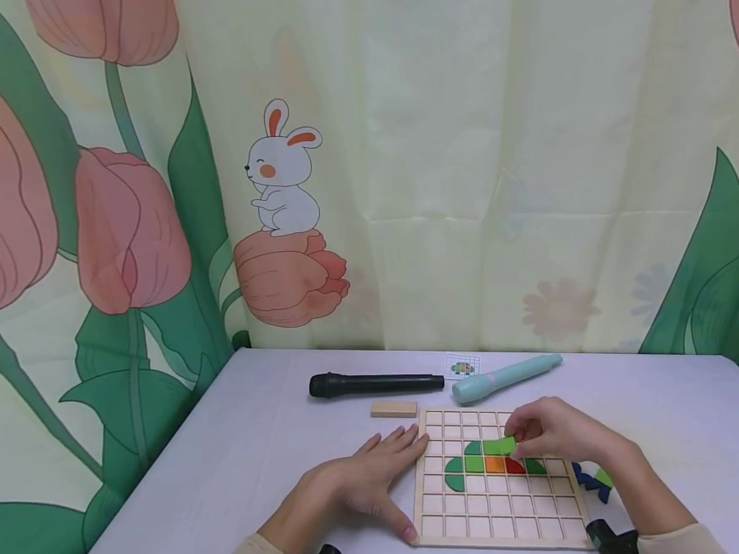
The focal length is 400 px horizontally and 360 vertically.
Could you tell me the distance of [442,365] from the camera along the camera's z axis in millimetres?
769

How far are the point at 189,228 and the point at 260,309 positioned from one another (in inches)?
8.10

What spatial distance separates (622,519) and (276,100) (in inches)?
31.43

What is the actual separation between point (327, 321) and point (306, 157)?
369 millimetres

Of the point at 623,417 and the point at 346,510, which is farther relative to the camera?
the point at 623,417

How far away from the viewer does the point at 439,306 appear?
2.550 feet

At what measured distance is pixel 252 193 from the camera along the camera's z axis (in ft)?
2.268

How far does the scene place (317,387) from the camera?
0.721 m

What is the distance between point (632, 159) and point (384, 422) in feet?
2.019

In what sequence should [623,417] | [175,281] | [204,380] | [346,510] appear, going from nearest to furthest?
[346,510], [623,417], [175,281], [204,380]

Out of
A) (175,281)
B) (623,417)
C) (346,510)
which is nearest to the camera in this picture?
(346,510)

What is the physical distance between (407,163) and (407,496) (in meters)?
0.533

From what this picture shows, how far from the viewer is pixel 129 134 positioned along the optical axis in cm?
62.2

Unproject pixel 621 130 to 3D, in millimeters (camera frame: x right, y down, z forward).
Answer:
(386, -249, 555)

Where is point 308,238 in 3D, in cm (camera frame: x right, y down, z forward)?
(-11.0, -7.9, 75.4)

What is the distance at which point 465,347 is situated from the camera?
2.720 feet

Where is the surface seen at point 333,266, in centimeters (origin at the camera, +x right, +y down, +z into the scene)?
(-6.6, -2.3, 78.7)

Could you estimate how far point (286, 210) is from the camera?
0.714 m

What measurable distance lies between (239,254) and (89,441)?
0.355 m

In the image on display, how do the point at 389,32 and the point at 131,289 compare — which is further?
the point at 131,289

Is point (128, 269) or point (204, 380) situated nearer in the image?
point (128, 269)

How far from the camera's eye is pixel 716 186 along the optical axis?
0.564 metres

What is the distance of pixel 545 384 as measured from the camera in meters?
0.691
